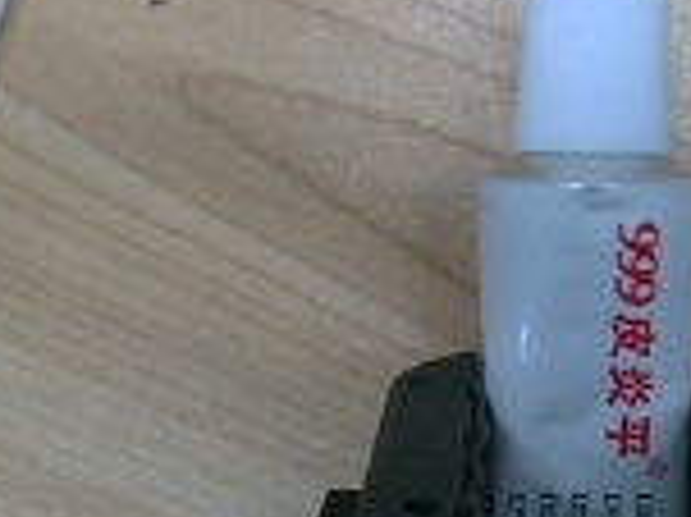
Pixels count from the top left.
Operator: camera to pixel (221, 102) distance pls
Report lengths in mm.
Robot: Pixel (221, 102) appears at a camera distance of 113 millimetres.
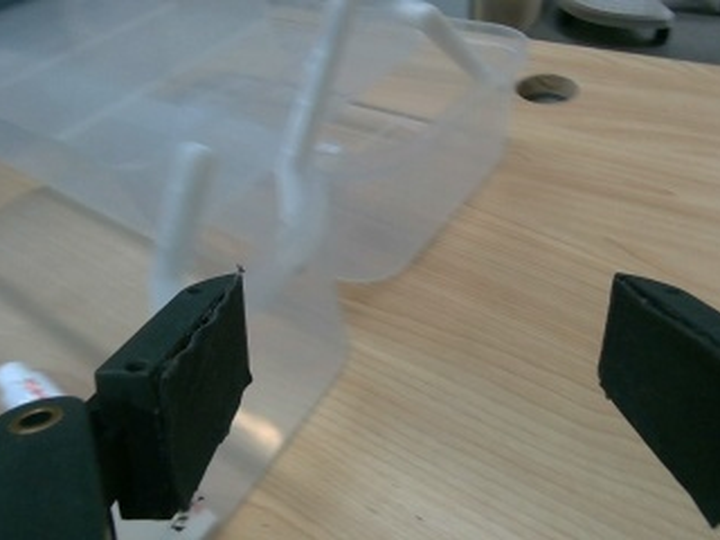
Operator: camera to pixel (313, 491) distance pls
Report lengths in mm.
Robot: Pixel (313, 491) appears at a camera distance of 202 millimetres.
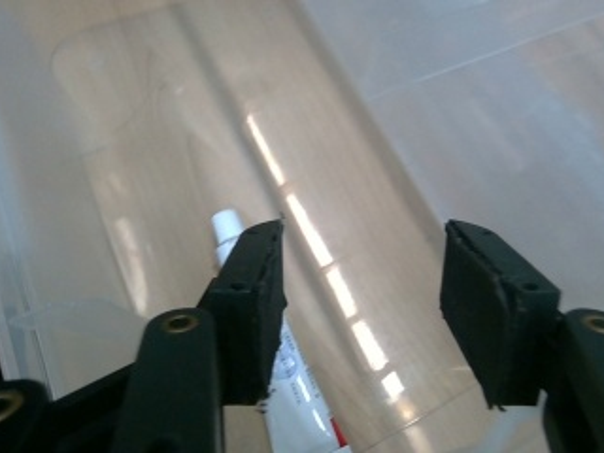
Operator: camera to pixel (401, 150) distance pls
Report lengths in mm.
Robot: Pixel (401, 150) appears at a camera distance of 252 millimetres.
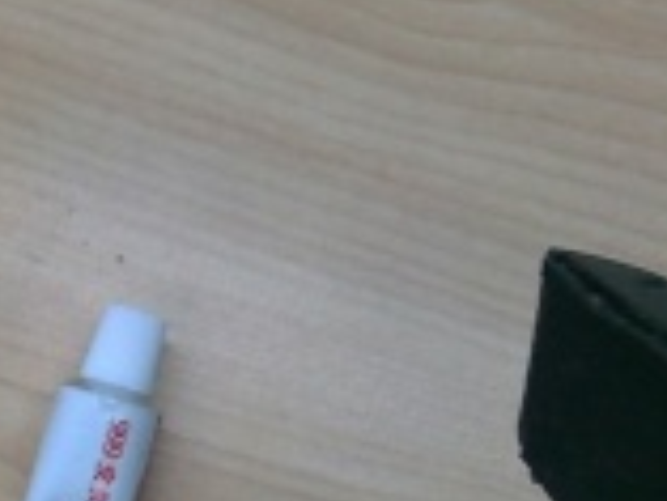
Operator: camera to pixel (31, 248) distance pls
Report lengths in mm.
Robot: Pixel (31, 248) appears at a camera distance of 193 millimetres.
